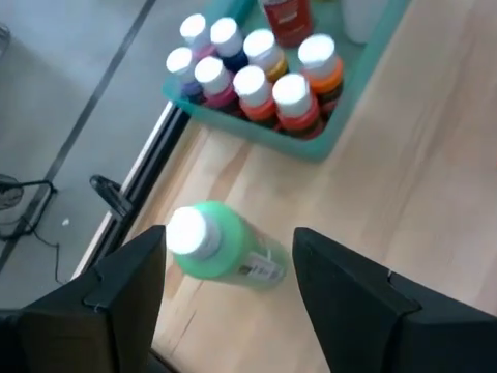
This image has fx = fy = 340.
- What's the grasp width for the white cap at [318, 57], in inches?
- 1.1in.
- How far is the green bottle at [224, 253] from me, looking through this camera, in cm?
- 19.5cm.
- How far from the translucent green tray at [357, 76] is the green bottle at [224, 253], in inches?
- 8.0in.
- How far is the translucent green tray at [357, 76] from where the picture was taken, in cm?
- 28.6cm.
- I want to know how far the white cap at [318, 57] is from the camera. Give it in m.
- 0.251m.
